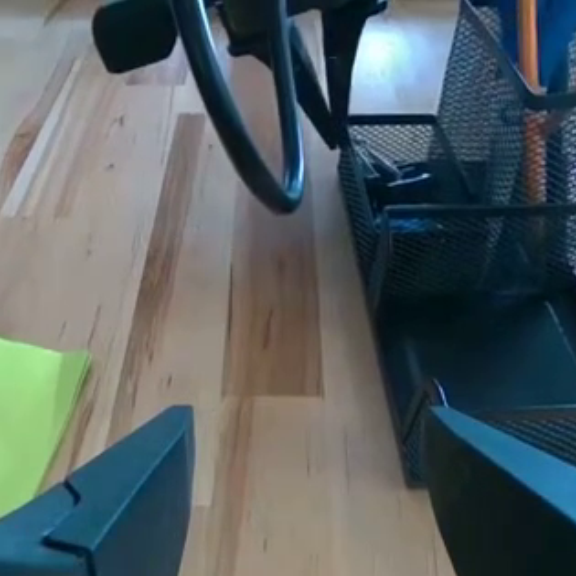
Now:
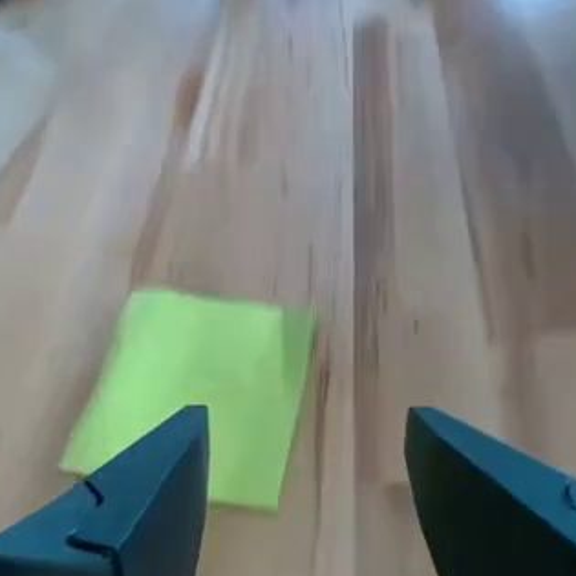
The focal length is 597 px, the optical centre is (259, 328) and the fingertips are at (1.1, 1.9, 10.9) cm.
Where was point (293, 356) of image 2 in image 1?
[64, 392]
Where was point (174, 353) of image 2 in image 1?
out of view
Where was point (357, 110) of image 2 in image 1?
[164, 192]
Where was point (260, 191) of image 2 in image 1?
[67, 247]
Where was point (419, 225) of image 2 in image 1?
[191, 297]
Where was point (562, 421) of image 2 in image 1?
[262, 467]
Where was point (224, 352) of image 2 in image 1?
[4, 383]
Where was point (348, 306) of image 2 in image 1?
[119, 357]
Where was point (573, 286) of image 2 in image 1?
[291, 360]
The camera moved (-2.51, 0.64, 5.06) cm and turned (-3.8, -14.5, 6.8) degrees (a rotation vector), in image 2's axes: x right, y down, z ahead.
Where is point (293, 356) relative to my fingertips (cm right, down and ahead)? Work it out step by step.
In image 1: (64, 392)
Lens distortion: small
With the camera's turn undone = (64, 392) rotated by (3.8, 14.5, -6.8) degrees = (228, 363)
Shift in x = 228 − 293 = -65 px
Pixels from centre = 228 − 259 = -31 px
Depth = (focal length × move right − pixels from centre × move ahead) ÷ shift = (597 × (-2.51) − (-31) × 5.06) ÷ (-65) = (-1498.47 − (-156.86)) ÷ (-65) = -1341.61 ÷ (-65) = 20.6 cm
Right of the camera = (x − centre x) × depth ÷ focal length = (293 − 259) × 20.6 ÷ 597 = 1.2 cm
Down from the camera = (y − centre y) × depth ÷ focal length = (356 − 328) × 20.6 ÷ 597 = 1.0 cm
Offset = (right, down, depth) − fingertips = (1.2, 1.0, 20.6) − (1.1, 1.9, 10.9) = (0.1, -0.9, 9.7) cm
If I closed now, would that point be between the fingertips? no
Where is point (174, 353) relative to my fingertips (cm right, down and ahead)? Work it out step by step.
In image 1: out of view, so can't triangulate
Estimated depth ≈ 21.2 cm
Right of the camera = (x − centre x) × depth ÷ focal length = (174 − 259) × 21.2 ÷ 597 = -3.0 cm
Down from the camera = (y − centre y) × depth ÷ focal length = (353 − 328) × 21.2 ÷ 597 = 0.9 cm
Offset = (right, down, depth) − fingertips = (-3.0, 0.9, 21.2) − (1.1, 1.9, 10.9) = (-4.1, -1.0, 10.3) cm
If I closed now, would that point be between the fingertips? no
